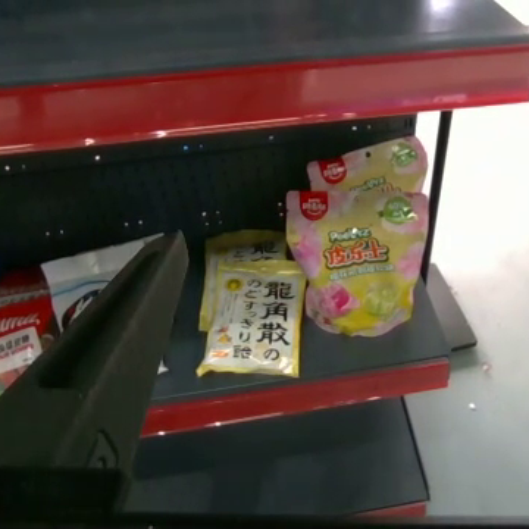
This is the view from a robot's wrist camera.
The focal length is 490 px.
The width across the yellow bag seen at (x=253, y=337) works out to 0.118 meters.
